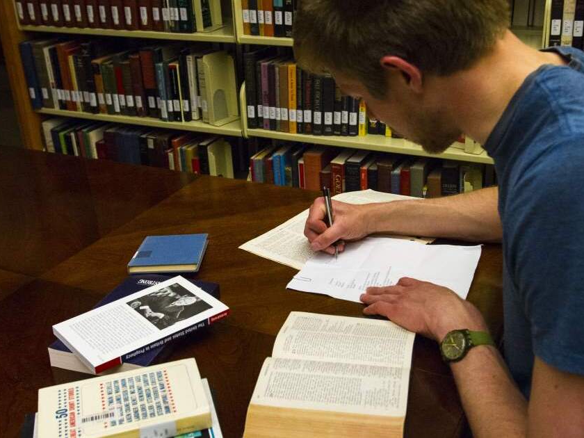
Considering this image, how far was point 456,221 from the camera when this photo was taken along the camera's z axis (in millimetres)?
1345

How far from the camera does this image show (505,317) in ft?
3.32

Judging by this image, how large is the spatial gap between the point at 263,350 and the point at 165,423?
23cm

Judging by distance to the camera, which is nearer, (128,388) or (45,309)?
(128,388)

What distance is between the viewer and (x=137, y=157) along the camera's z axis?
10.6 ft

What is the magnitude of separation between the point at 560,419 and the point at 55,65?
299 centimetres

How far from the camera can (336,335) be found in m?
1.04

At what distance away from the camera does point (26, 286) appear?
4.23 ft

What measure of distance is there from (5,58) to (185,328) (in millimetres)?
2730

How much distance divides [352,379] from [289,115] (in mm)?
1929

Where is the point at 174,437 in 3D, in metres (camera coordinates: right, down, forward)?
(-0.15, 0.29, 0.87)

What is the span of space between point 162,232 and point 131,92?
1731 mm

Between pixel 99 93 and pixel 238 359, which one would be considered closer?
pixel 238 359

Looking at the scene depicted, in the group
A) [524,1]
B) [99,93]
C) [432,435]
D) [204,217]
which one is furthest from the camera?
[99,93]

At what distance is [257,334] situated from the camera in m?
1.09

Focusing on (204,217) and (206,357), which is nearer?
(206,357)

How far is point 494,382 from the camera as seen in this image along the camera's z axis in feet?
3.00

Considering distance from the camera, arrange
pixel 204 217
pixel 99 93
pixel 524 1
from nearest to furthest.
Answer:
pixel 204 217
pixel 524 1
pixel 99 93

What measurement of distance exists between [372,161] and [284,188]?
1162 millimetres

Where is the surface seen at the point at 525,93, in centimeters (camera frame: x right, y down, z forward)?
(29, -15, 81)

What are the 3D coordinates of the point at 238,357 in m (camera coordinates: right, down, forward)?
(-0.08, 0.22, 1.04)

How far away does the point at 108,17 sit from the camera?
9.61 ft

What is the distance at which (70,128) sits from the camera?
3.40m
